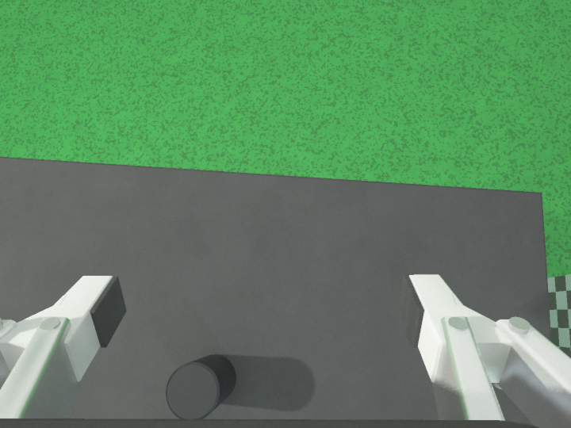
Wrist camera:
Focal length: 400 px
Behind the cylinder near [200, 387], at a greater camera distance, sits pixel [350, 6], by 1060 mm.
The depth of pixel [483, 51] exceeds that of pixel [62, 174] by 886 mm.
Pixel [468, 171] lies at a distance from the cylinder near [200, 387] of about 1080 mm.
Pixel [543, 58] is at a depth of 1191 mm.
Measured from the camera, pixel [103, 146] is 1227 mm away.
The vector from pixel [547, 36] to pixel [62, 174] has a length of 1416 mm.
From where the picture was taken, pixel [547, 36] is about 1208 mm away.
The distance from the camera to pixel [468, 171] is 1121 mm.
